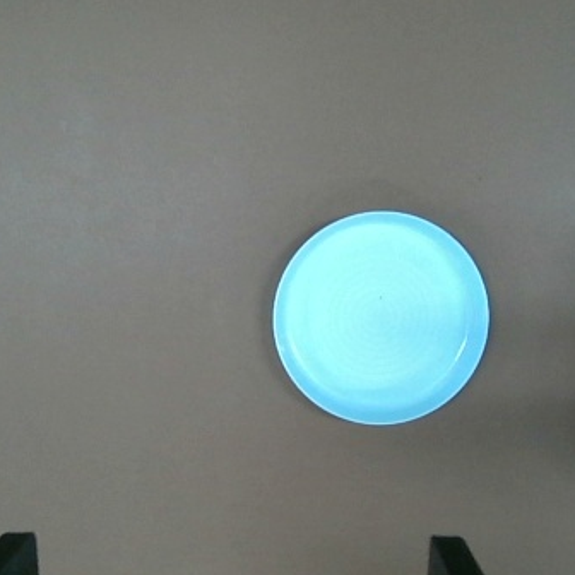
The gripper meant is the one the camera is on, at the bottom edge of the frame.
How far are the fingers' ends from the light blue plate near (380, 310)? The fingertips are 17.5 inches from the light blue plate near (380, 310).
